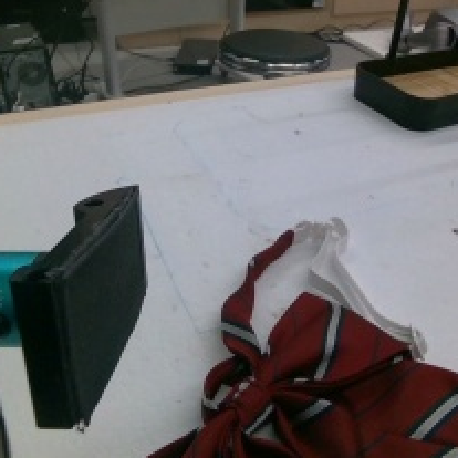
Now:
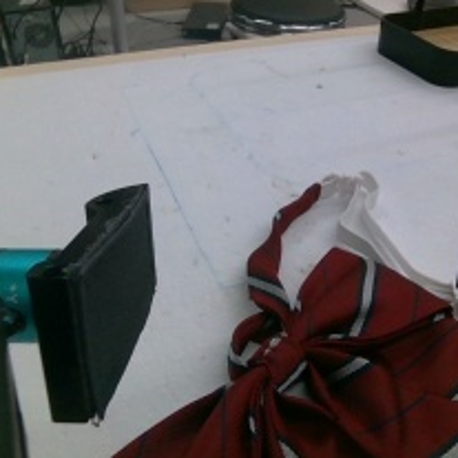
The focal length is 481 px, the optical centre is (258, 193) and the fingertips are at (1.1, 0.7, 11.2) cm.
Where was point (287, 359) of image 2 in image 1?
[254, 403]
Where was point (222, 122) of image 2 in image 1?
[203, 169]
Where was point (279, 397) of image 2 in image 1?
[247, 439]
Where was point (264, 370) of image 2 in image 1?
[233, 413]
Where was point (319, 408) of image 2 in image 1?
[284, 449]
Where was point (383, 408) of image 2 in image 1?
[344, 448]
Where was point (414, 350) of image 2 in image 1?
[375, 391]
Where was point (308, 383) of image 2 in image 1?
[275, 425]
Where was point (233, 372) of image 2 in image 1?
[205, 415]
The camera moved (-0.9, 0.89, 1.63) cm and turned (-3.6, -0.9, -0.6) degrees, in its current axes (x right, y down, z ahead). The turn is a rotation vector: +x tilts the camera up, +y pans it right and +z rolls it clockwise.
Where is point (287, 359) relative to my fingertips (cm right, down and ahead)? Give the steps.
In image 1: (254, 403)
Lens distortion: small
Without the rotation = (254, 403) rotated by (3.6, 0.9, 0.6) degrees = (260, 368)
Shift in x = 260 − 287 = -27 px
Pixels from centre = 260 − 258 = 2 px
Depth = (focal length × move right − pixels from centre × move ahead) / shift = (481 × (-0.9) − 2 × 1.63) / (-27) = (-432.9 − 3.26) / (-27) = -436.16 / (-27) = 16.2 cm
Right of the camera = (x − centre x) × depth / focal length = (287 − 258) × 16.2 / 481 = 1.0 cm
Down from the camera = (y − centre y) × depth / focal length = (359 − 193) × 16.2 / 481 = 5.6 cm
Offset = (right, down, depth) − fingertips = (1.0, 5.6, 16.2) − (1.1, 0.7, 11.2) = (-0.1, 4.9, 5.0) cm
Between the fingers? no
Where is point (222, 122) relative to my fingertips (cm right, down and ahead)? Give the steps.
In image 1: (203, 169)
Lens distortion: small
Without the rotation = (203, 169) rotated by (3.6, 0.9, 0.6) degrees = (211, 138)
Shift in y = 138 − 122 = 16 px
Pixels from centre = 138 − 193 = -55 px
Depth = (focal length × move down − pixels from centre × move ahead) / shift = (481 × 0.89 − (-55) × 1.63) / 16 = (428.09 − (-89.65)) / 16 = 517.74 / 16 = 32.4 cm
Right of the camera = (x − centre x) × depth / focal length = (222 − 258) × 32.4 / 481 = -2.4 cm
Down from the camera = (y − centre y) × depth / focal length = (122 − 193) × 32.4 / 481 = -4.8 cm
Offset = (right, down, depth) − fingertips = (-2.4, -4.8, 32.4) − (1.1, 0.7, 11.2) = (-3.5, -5.5, 21.2) cm
Between the fingers? no
